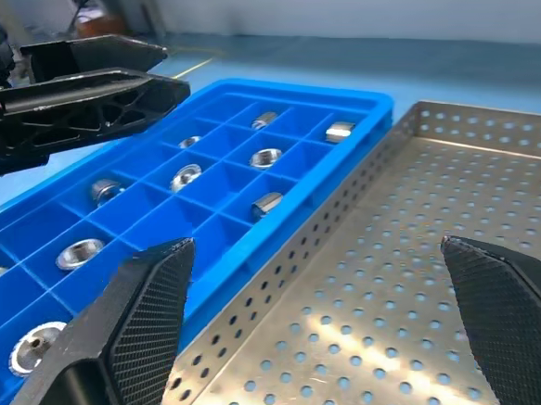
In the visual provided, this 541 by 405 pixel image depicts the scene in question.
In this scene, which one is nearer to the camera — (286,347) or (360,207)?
(286,347)

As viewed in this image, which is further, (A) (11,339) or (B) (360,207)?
(B) (360,207)

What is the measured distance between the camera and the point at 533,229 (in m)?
0.267

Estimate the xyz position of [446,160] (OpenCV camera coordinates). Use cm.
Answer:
(16.9, -4.0, 34.8)

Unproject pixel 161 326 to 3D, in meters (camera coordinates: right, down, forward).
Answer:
(-0.023, 0.026, 0.076)

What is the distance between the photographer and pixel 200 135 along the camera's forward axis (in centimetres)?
45.0

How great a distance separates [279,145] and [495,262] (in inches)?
11.91

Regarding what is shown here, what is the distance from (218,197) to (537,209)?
27.1cm

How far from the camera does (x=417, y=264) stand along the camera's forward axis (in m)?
0.262

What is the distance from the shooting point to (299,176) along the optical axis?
14.09 inches

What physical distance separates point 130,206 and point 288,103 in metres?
0.198

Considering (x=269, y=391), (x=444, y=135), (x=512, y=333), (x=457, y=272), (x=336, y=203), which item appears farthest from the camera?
(x=444, y=135)

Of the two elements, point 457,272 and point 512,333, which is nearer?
point 512,333

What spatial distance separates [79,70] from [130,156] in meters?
0.194

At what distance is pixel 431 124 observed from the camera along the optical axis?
0.371m

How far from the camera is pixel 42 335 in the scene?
24.1 centimetres

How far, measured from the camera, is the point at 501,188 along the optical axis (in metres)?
0.308

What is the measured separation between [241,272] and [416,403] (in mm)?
121

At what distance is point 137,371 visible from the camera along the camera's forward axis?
0.215 feet

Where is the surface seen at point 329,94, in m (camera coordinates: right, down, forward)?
(0.060, -0.109, 0.372)

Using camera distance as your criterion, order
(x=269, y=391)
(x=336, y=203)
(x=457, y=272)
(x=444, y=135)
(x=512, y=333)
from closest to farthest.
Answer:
1. (x=512, y=333)
2. (x=457, y=272)
3. (x=269, y=391)
4. (x=336, y=203)
5. (x=444, y=135)

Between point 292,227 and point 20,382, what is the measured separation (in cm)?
20.1

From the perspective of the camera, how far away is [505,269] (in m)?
0.074
